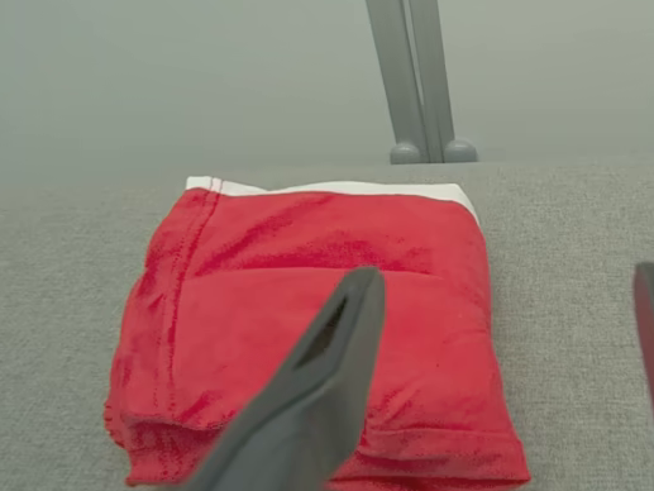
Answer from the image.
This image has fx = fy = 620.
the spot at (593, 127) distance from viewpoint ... 68.1 cm
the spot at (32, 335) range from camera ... 37.3 cm
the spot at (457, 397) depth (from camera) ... 20.9 cm
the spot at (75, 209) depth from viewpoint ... 50.2 cm
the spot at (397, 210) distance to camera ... 30.5 cm
